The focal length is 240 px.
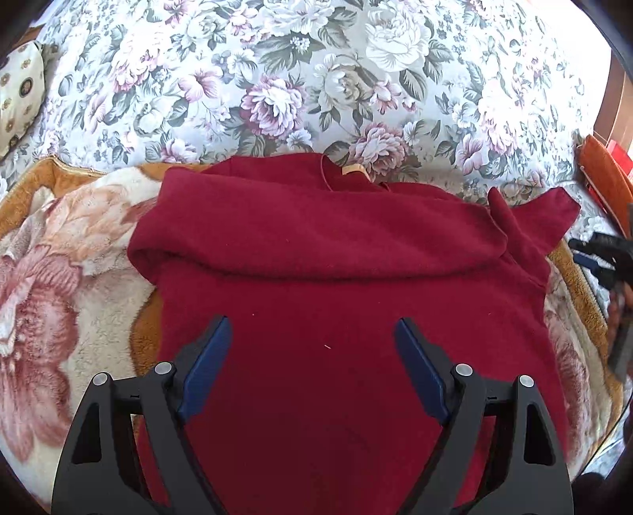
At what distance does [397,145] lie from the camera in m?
0.30

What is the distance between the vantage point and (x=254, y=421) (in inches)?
4.06

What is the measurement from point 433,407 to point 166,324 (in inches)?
5.51

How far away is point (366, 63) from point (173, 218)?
0.998 ft

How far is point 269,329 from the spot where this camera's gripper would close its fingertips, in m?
0.03

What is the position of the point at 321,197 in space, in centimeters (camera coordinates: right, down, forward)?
(0.8, -6.1, 23.5)

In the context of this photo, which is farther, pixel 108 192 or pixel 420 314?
pixel 108 192

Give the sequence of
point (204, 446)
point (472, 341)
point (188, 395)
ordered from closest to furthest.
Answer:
point (188, 395)
point (204, 446)
point (472, 341)

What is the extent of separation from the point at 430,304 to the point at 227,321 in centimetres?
14.1

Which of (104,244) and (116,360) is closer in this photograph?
(116,360)

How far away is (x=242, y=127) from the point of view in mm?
272

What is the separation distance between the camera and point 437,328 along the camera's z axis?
15.2 centimetres

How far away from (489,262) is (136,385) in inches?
11.09

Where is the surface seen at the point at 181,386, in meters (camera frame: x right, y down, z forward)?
(-0.043, 0.041, 0.063)

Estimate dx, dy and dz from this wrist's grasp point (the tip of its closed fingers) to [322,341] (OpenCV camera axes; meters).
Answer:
(0.006, 0.015, 0.011)

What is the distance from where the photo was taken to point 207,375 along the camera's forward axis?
3.12 inches

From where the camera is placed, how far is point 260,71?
0.786ft

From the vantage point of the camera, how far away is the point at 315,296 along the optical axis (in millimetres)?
162

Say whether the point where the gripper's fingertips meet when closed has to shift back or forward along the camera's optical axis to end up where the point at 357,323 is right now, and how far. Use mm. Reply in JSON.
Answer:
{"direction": "forward", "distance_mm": 22}

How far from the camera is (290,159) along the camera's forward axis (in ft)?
0.92

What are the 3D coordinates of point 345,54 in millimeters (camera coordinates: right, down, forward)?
(43, -273, 238)

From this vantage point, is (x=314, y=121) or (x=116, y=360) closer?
(x=116, y=360)

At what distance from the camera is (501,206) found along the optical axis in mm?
221

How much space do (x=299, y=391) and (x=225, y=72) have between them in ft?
1.16

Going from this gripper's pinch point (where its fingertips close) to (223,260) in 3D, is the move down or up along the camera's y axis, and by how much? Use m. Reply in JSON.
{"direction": "up", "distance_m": 0.034}

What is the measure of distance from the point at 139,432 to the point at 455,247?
27.4cm

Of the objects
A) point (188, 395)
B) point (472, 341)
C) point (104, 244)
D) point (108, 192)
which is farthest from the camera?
point (108, 192)
